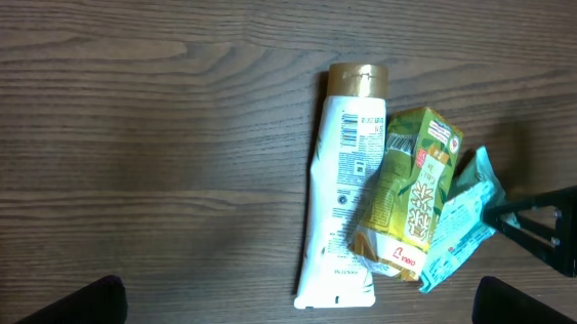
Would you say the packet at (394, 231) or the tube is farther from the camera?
The tube sits farther back.
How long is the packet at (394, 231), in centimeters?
Around 13.1 centimetres, longest side.
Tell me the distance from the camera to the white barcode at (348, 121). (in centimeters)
25.8 centimetres or so.
